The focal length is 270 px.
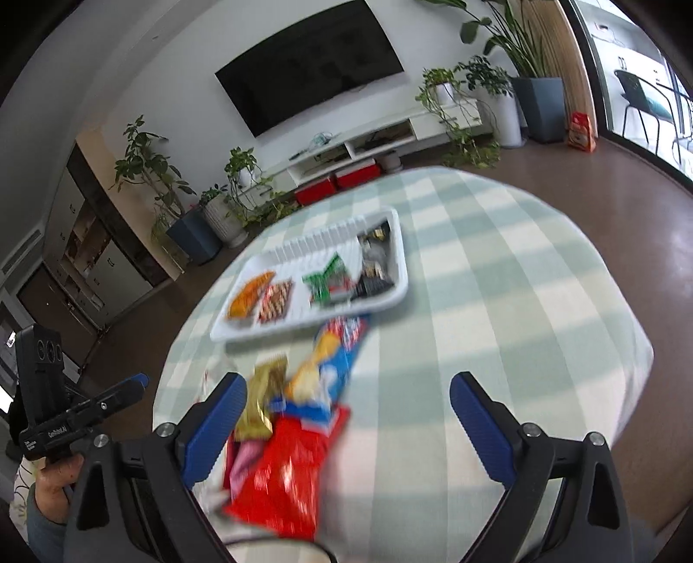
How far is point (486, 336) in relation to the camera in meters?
0.204

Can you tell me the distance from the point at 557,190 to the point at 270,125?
2.129 m

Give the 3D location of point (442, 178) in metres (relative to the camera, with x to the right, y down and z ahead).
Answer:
(0.175, -0.223, 0.427)

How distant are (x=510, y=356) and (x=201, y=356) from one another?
0.426 metres

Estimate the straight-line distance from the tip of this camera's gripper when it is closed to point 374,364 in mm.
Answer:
114

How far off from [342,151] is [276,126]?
62.1 centimetres

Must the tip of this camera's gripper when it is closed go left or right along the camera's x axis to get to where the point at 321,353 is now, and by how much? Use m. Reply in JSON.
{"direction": "left", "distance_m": 0.024}

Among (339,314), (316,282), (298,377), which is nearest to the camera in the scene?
(298,377)

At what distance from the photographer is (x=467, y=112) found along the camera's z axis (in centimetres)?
137.2

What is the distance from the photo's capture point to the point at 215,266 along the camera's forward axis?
7.418ft

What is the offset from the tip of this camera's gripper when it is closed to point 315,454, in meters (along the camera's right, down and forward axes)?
(-0.024, 0.075, 0.038)

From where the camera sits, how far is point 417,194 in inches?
17.08

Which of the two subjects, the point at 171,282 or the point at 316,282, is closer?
the point at 316,282

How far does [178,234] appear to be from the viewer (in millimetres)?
2155

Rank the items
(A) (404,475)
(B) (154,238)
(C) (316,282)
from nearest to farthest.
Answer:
(A) (404,475)
(C) (316,282)
(B) (154,238)

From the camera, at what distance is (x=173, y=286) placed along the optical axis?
2557mm

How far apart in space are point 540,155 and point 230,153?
8.266 ft

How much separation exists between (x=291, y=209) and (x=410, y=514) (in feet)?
7.148

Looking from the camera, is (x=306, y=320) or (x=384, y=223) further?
(x=384, y=223)

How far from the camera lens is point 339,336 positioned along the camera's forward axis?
0.245m

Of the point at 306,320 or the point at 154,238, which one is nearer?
the point at 306,320

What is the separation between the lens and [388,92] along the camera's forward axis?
5.300 ft

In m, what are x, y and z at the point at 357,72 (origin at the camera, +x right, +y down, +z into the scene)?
(0.078, -1.756, 1.482)

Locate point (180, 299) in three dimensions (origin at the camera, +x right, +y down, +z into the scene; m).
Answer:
(-1.591, -0.012, 2.170)

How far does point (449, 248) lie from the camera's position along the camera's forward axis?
0.993 ft

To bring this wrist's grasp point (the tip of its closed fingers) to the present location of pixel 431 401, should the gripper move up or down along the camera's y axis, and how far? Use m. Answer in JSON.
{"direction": "down", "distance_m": 0.043}

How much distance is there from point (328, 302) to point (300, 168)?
207.2 cm
